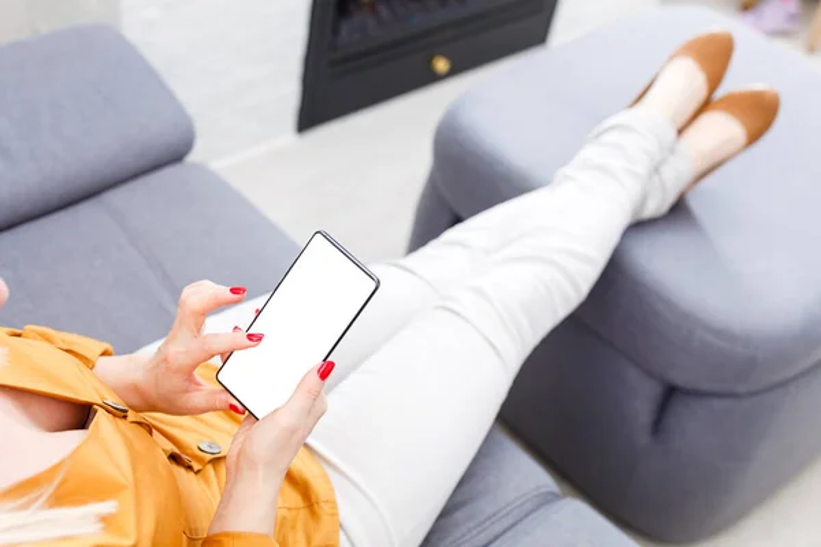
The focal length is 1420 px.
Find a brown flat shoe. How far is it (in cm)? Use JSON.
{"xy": [747, 115], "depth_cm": 178.9}
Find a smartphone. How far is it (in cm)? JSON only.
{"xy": [298, 324], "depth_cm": 130.6}
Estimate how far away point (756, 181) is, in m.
1.80
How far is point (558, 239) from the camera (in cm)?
157.8
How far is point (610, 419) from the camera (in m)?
1.75
